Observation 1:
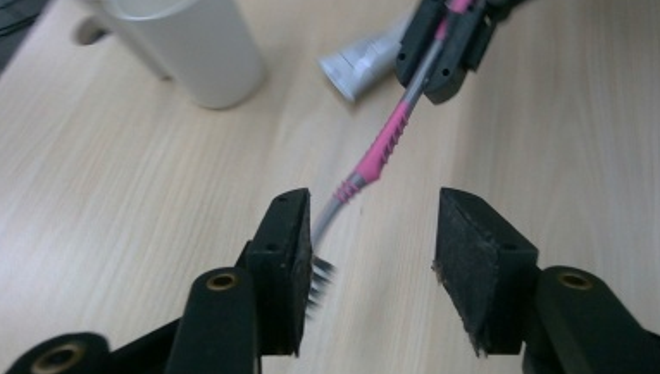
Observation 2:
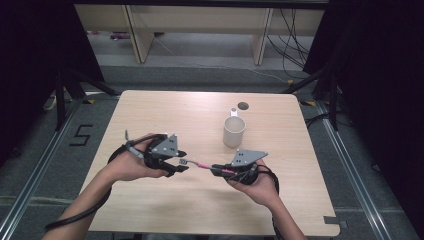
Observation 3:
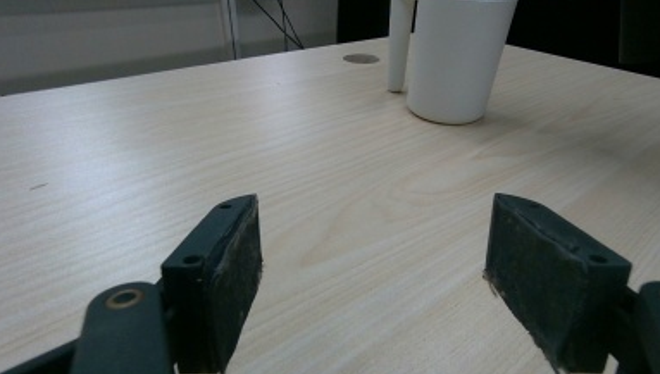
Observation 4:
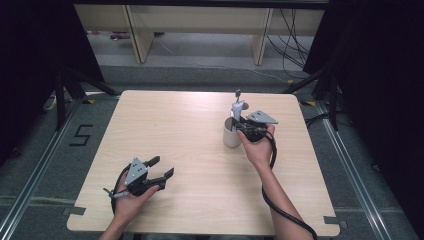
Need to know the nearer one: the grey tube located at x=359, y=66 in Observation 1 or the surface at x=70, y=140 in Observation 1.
the grey tube located at x=359, y=66 in Observation 1
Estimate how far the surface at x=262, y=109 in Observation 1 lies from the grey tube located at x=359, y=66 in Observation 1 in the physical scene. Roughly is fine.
approximately 9 cm
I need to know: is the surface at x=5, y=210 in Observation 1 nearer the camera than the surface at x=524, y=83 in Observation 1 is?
no
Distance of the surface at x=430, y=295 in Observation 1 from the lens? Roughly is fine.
approximately 22 cm
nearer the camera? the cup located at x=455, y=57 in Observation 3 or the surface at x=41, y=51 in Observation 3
the cup located at x=455, y=57 in Observation 3
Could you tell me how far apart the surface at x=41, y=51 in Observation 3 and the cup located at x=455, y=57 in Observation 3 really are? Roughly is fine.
approximately 148 cm
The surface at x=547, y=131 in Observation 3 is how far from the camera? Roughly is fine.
approximately 31 cm
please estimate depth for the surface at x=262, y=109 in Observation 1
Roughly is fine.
approximately 31 cm
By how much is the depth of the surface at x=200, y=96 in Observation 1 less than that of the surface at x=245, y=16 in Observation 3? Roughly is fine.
127 cm
